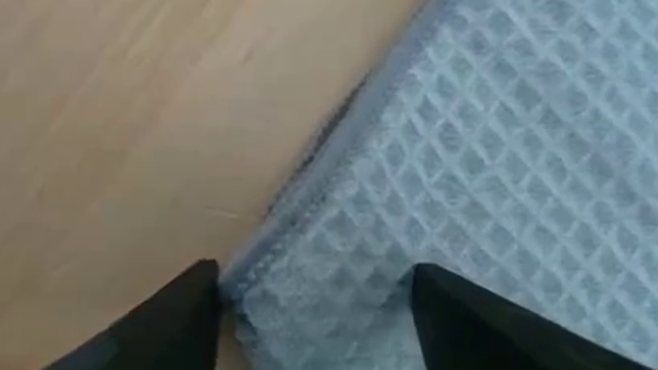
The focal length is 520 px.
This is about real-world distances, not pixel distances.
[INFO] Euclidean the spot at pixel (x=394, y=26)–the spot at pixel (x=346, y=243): 5 cm
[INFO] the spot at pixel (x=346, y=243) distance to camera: 11 cm
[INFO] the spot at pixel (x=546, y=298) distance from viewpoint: 12 cm
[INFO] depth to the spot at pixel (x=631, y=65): 13 cm
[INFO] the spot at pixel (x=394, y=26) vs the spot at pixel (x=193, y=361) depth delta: 3 cm
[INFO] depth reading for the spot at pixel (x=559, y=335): 8 cm
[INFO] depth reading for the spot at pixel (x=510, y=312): 9 cm
